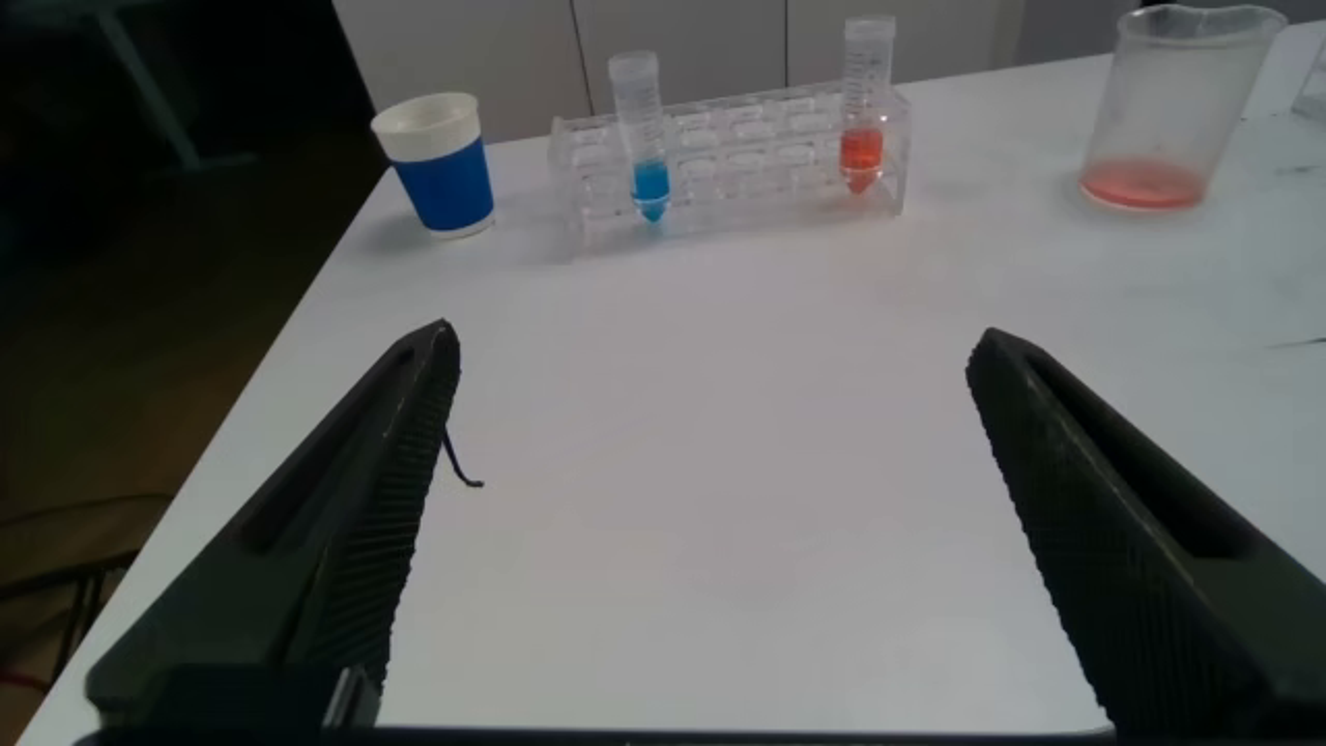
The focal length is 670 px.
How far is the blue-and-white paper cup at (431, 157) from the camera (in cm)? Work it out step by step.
Actual size ≈ 10.5 cm
Edges: (422, 98), (444, 237)
Size in the image = √((444 − 422)² + (237 − 98)²) = 141 px
Depth = focal length × actual size / size in the image = 670 × 10.5 / 141 = 49.9 cm
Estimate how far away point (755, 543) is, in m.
0.284
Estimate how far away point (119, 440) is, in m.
1.658
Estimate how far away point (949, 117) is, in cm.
57.2
